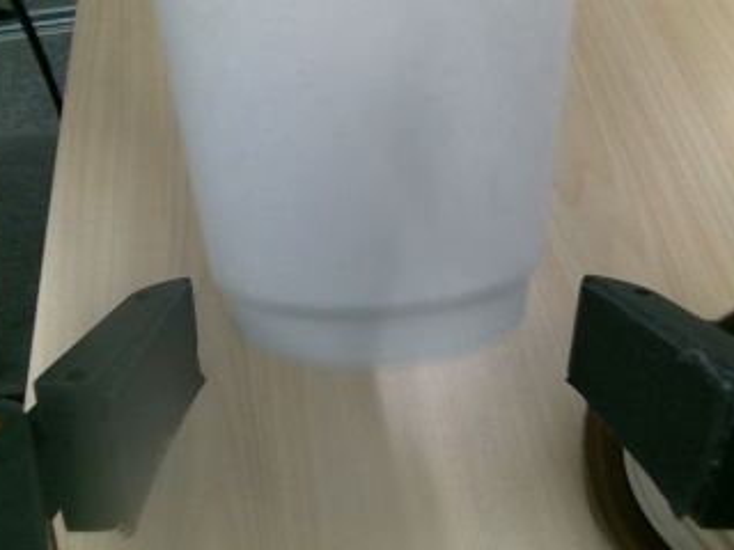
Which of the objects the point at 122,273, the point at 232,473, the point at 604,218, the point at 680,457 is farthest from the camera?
the point at 604,218

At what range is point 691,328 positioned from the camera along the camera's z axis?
0.242 feet

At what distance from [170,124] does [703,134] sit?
0.260m

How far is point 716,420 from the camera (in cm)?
6.4

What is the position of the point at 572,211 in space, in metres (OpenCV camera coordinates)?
(0.092, -0.028, 0.228)

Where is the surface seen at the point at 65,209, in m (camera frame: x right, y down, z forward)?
(-0.138, -0.030, 0.219)

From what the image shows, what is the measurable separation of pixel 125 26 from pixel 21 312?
182mm

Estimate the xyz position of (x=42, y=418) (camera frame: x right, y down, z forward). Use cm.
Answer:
(-3.9, 1.7, 5.8)

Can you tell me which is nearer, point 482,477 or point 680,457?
point 680,457

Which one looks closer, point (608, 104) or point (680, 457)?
point (680, 457)

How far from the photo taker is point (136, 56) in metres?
0.260

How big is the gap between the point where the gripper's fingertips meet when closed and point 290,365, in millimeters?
92

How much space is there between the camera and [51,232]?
8.43 inches

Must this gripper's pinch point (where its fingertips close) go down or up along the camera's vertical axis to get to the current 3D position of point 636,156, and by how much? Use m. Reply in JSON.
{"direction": "up", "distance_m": 0.065}

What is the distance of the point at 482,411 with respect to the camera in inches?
7.52

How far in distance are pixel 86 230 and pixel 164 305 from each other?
0.168m

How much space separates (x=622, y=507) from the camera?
16.9cm

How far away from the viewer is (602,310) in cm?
8.6

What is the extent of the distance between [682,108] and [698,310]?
0.110m

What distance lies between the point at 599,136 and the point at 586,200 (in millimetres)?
39

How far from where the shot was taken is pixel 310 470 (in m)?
0.180

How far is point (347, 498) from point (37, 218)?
0.857 ft

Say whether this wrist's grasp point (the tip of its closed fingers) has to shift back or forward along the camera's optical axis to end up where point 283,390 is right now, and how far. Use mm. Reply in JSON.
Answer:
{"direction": "forward", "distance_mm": 78}

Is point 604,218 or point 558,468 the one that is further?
point 604,218

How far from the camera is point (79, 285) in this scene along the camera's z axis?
0.204 m

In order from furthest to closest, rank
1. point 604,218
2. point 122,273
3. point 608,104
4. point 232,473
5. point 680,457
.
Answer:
point 608,104 → point 604,218 → point 122,273 → point 232,473 → point 680,457

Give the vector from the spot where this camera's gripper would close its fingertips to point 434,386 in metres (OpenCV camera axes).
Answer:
(0.023, 0.035, 0.081)
